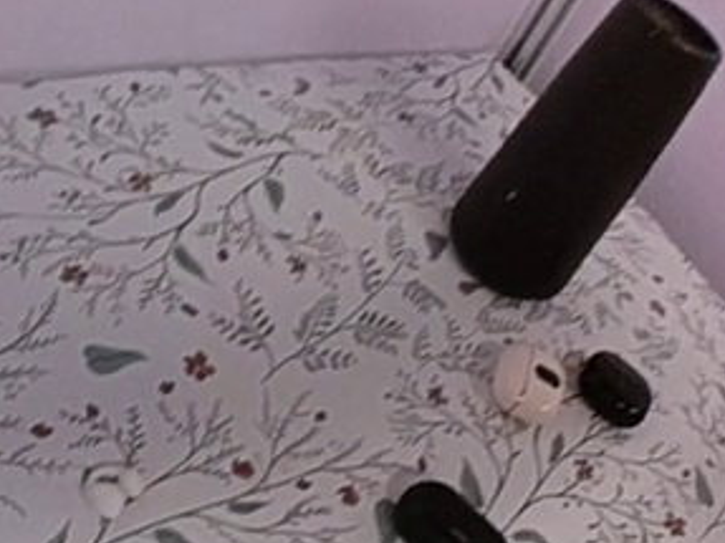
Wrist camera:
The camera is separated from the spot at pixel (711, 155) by 76.3 centimeters.
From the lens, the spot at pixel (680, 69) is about 46.9 centimeters away.
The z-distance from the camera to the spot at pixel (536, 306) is 59.4 centimeters.
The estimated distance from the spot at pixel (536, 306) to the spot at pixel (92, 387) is 32.1 centimeters.
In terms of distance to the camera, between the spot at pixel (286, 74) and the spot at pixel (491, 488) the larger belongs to the spot at pixel (286, 74).
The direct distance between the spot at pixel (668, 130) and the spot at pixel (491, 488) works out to 23.7 centimeters.
